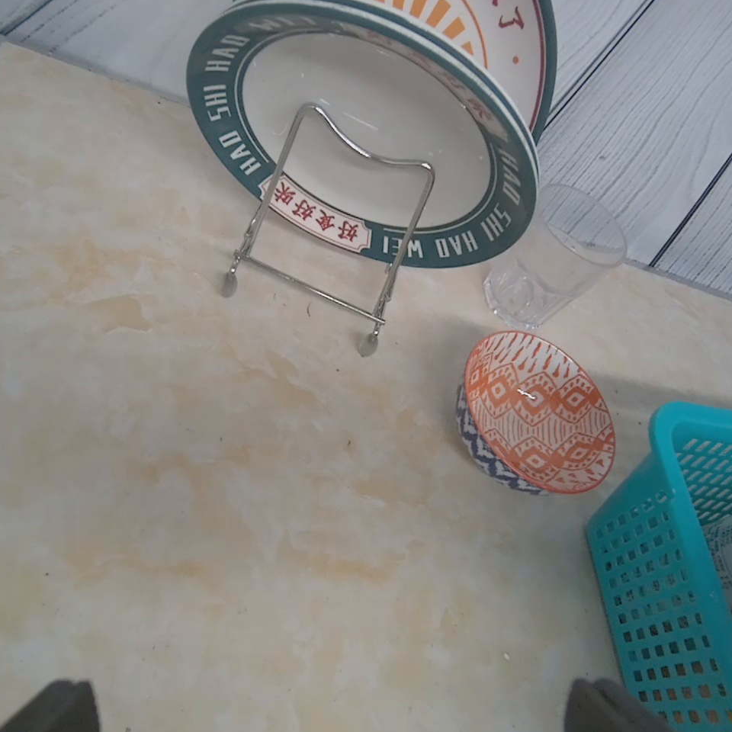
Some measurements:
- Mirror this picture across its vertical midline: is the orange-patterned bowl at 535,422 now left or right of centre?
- Left.
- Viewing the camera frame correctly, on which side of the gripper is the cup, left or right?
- Right.
